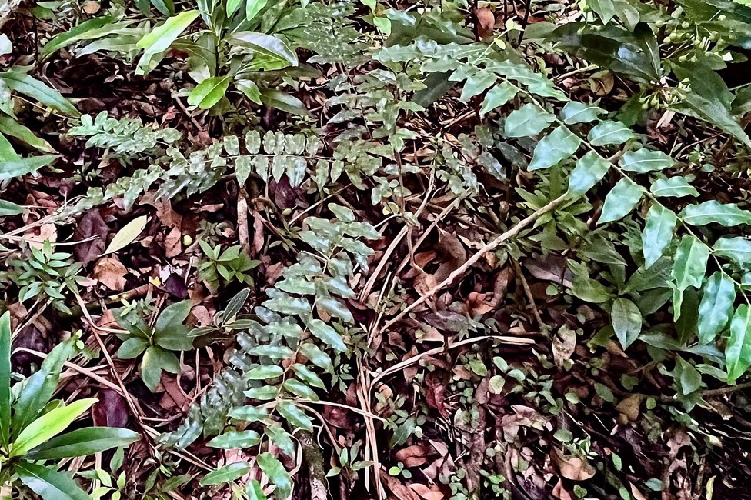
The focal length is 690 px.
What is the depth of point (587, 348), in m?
1.01
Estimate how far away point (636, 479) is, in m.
0.93
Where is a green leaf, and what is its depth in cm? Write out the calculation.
Location: (82, 443)
Opposite edges: (25, 455), (136, 433)
Apparent size = √((136 - 25)² + (455 - 433)²) = 113 px
True size ≈ 11.9 cm
Depth = focal length · true size / apparent size = 690 · 11.9 / 113 = 72.7 cm
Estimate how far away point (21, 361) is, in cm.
91.4
